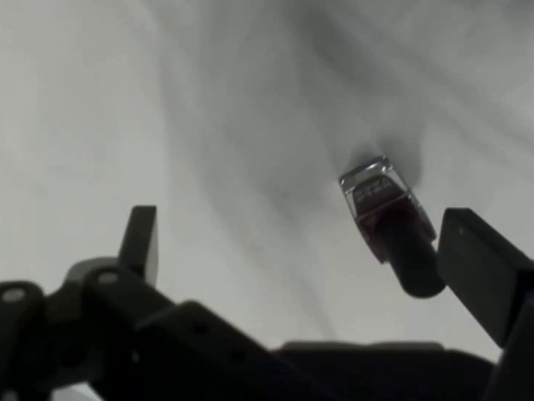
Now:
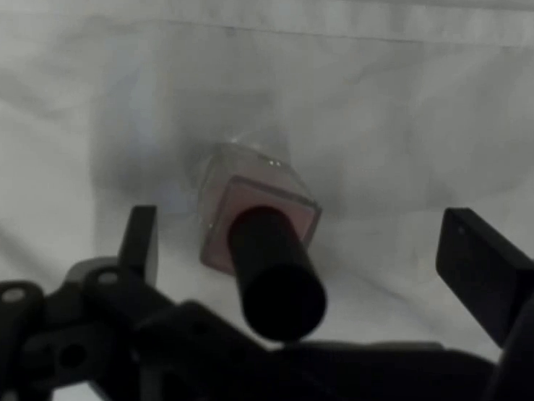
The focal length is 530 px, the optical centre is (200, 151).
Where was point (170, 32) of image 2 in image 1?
out of view
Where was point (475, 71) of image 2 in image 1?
out of view
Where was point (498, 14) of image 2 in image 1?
out of view
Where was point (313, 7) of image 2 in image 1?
out of view
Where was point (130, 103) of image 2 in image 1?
out of view
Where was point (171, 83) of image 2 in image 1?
out of view
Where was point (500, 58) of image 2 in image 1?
out of view
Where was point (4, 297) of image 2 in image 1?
on the gripper
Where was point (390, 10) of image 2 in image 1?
out of view
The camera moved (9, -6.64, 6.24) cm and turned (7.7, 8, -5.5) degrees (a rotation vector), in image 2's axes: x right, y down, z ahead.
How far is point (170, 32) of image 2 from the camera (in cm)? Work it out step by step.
Same point in image 1: out of view, so can't triangulate
Depth by eye ≈ 17.0 cm
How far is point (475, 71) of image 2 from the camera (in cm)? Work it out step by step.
Same point in image 1: out of view, so can't triangulate
Depth by eye ≈ 17.4 cm
